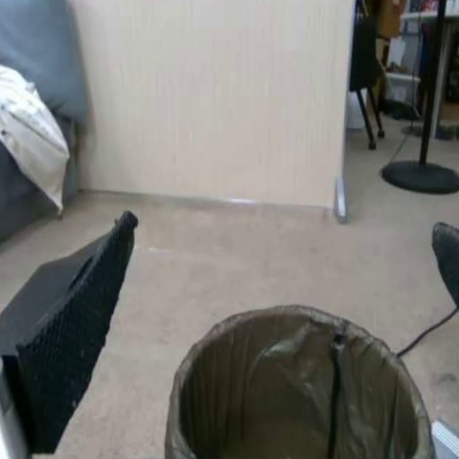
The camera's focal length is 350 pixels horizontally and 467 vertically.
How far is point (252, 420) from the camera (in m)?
0.46
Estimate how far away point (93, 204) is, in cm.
144.3
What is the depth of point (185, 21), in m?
1.33
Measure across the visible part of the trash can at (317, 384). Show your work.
Actual size ~ 23.9 cm
Edges: (173, 384), (414, 384)
Size in pixels = 414 - 173 = 241 px
